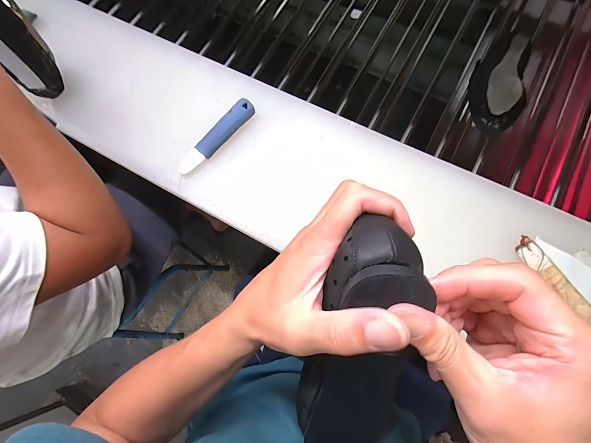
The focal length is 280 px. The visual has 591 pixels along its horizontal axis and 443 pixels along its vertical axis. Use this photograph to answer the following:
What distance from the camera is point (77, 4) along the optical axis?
1.835 feet

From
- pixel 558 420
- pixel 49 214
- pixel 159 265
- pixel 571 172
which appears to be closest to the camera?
pixel 558 420

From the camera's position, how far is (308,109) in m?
0.46

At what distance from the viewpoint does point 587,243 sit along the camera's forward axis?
14.85 inches

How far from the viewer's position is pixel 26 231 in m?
0.29

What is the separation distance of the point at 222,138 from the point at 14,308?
321mm

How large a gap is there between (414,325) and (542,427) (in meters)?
0.07

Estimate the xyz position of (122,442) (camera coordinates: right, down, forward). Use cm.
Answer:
(-15.8, 20.2, 25.5)

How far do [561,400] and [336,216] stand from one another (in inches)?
5.77

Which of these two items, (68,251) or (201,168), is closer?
(68,251)

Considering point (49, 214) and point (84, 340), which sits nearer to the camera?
point (49, 214)

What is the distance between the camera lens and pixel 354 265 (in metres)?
0.17

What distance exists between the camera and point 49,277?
0.30 metres

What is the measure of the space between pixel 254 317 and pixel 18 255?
0.26 metres

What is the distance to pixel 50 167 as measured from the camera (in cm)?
31.1

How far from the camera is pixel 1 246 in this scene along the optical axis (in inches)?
10.64

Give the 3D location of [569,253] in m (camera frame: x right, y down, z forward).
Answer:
(0.367, 0.043, 0.373)

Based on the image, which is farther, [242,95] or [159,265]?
[159,265]

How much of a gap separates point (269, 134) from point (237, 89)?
0.10m

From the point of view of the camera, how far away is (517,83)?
43.6cm

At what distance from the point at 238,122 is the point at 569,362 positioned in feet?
1.47

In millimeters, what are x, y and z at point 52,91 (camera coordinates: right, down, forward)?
(-408, -219, 469)

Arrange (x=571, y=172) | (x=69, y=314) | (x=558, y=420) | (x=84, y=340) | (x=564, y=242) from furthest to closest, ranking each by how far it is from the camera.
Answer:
(x=571, y=172), (x=84, y=340), (x=69, y=314), (x=564, y=242), (x=558, y=420)
